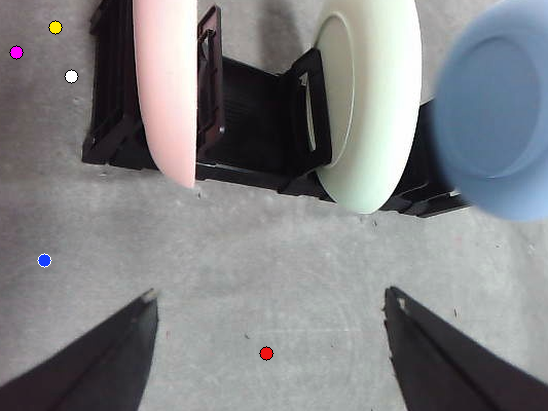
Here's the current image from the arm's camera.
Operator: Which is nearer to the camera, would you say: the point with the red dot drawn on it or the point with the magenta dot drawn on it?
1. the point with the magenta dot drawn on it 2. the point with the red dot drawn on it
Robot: 1
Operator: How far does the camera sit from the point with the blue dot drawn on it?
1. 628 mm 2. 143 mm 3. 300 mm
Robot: 3
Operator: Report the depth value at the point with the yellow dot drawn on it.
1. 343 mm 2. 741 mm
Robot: 1
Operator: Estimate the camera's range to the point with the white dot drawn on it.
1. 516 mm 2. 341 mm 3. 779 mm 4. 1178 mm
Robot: 2
